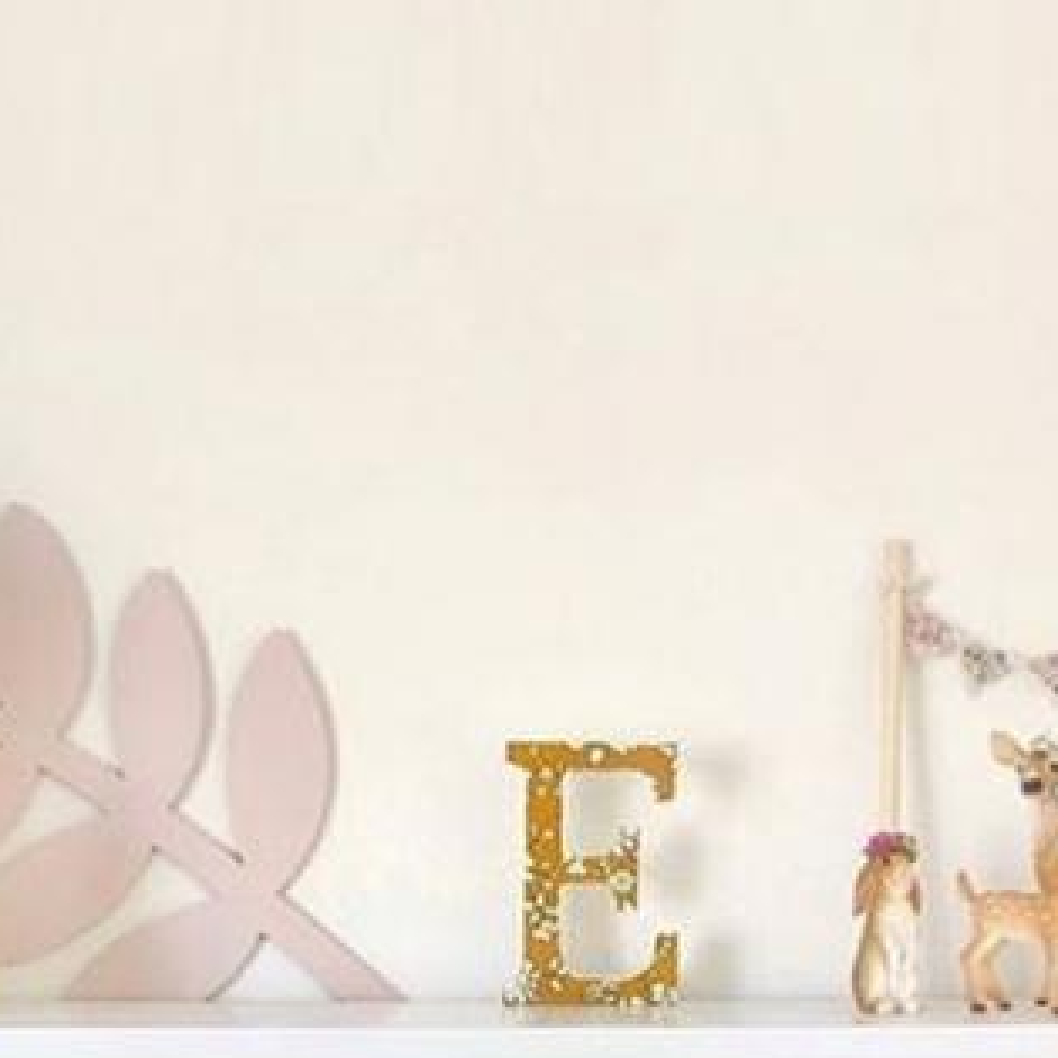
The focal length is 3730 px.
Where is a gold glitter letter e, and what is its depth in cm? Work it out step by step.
Pixel: (584, 870)
Edge pixels: (584, 739), (587, 1002)
Size in the image = √((587 − 584)² + (1002 − 739)²) = 263 px
Physical size ≈ 7.6 cm
Distance = focal length × physical size ÷ size in the image = 3730 × 7.6 ÷ 263 = 107.8 cm
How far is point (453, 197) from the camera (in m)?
1.10
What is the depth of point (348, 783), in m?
1.10
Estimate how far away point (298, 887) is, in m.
1.10
